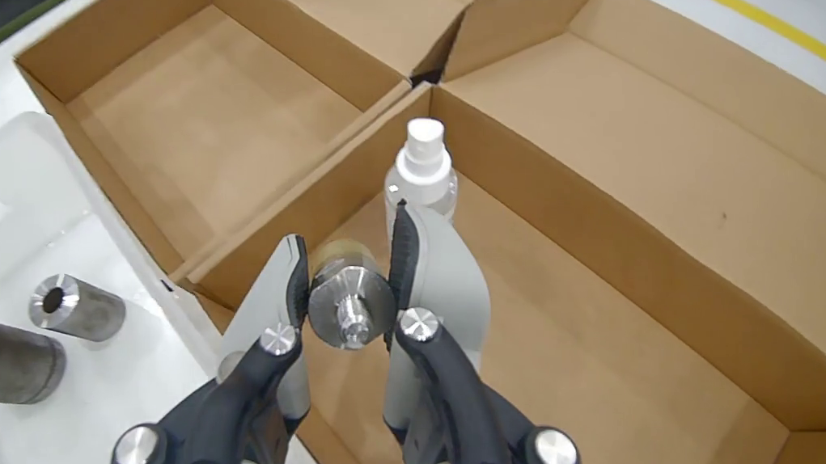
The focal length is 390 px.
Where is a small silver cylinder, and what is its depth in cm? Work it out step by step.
Pixel: (69, 305)
Opposite edges: (71, 335), (84, 281)
Size in the image = √((84 - 71)² + (335 - 281)²) = 56 px
True size ≈ 3.8 cm
Distance from the camera = focal length × true size / size in the image = 390 × 3.8 / 56 = 26.5 cm
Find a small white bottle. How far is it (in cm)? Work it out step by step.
Pixel: (421, 177)
Opposite edges: (385, 180), (456, 176)
Size in the image = √((456 - 385)² + (180 - 176)²) = 71 px
True size ≈ 3.5 cm
Distance from the camera = focal length × true size / size in the image = 390 × 3.5 / 71 = 19.2 cm
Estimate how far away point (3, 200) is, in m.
0.288
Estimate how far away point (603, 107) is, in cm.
28.2
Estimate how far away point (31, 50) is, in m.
0.358
